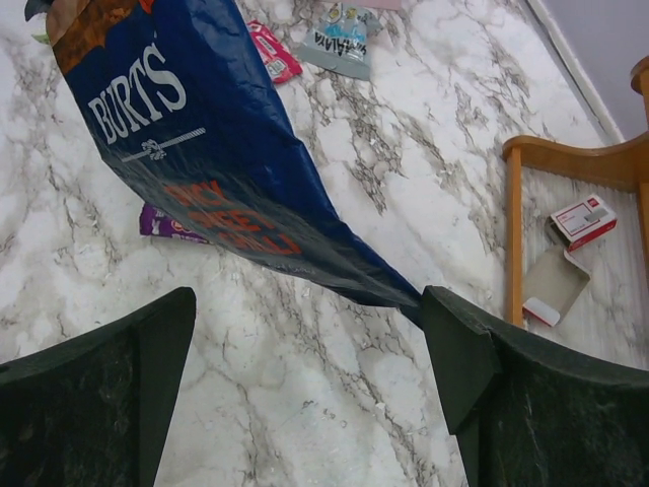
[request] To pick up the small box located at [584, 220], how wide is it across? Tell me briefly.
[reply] Side to side, the width of the small box located at [584, 220] is about 4.2 centimetres.
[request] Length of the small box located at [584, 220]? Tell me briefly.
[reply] A ruler laid along the small box located at [584, 220] would read about 7.0 centimetres.
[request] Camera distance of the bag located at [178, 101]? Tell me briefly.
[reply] Measured from the camera, the bag located at [178, 101] is 12.1 centimetres away.
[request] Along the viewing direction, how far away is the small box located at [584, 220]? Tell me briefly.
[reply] In camera coordinates, the small box located at [584, 220] has a depth of 42.8 centimetres.
